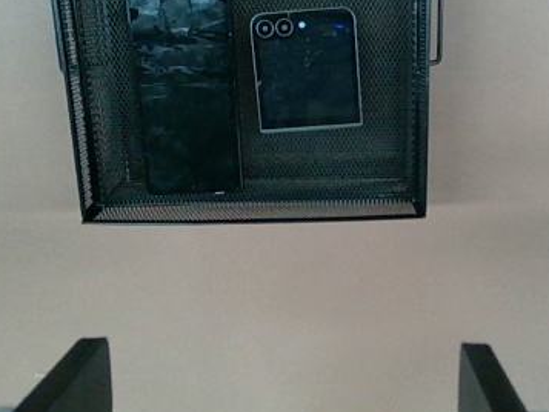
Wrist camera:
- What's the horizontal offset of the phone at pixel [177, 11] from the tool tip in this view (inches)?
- 3.5 in left or so.
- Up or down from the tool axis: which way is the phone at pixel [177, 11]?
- Shift up.
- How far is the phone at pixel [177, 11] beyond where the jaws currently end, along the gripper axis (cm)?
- Roughly 25.6 cm.
